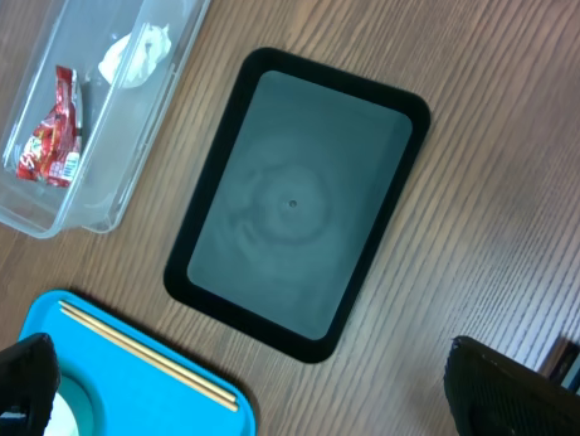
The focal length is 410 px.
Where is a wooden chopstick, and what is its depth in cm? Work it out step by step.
Location: (159, 361)
Edge pixels: (62, 307), (237, 404)
Size in pixels = √((237 - 62)² + (404 - 307)²) = 200 px
Physical size ≈ 23.8 cm
Depth = focal length × physical size / size in pixels = 410 × 23.8 / 200 = 48.8 cm
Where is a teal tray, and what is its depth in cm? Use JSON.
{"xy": [145, 403], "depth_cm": 47.1}
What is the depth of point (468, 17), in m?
0.39
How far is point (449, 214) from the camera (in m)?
0.40
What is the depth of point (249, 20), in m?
0.44
